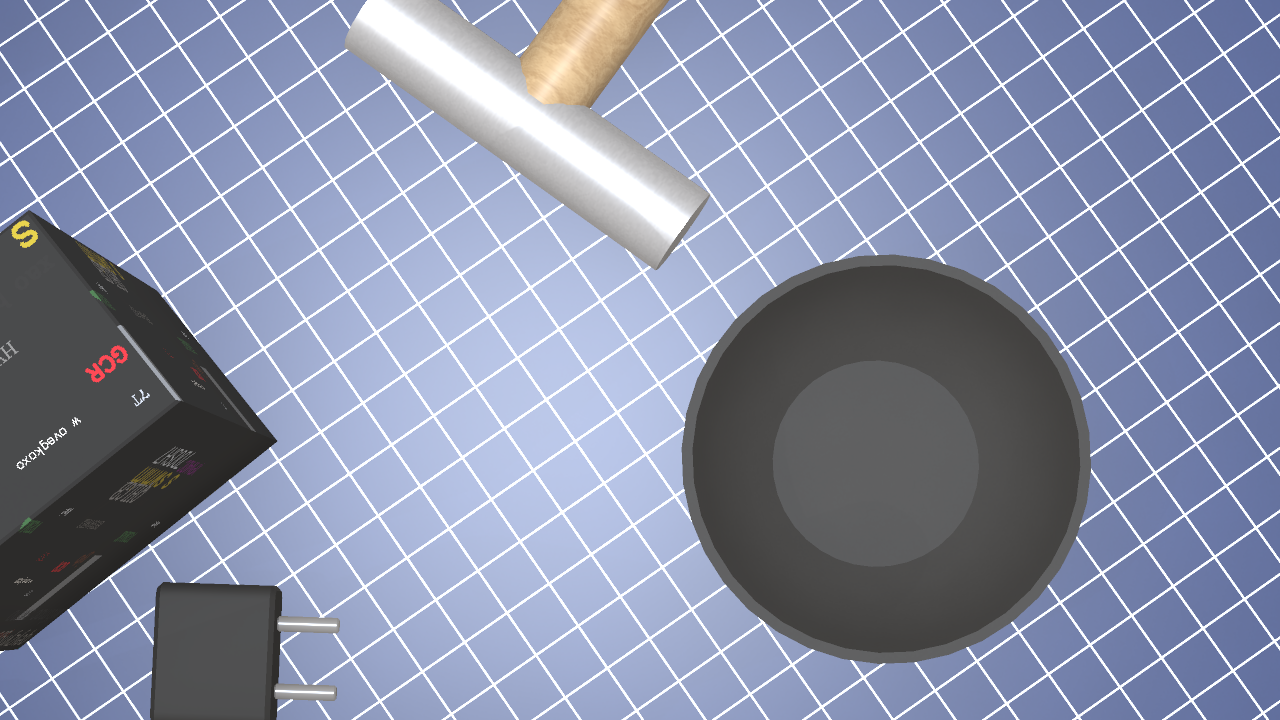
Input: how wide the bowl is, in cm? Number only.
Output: 11.2
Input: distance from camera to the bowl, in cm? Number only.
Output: 76.1
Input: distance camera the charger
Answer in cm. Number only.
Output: 74.2
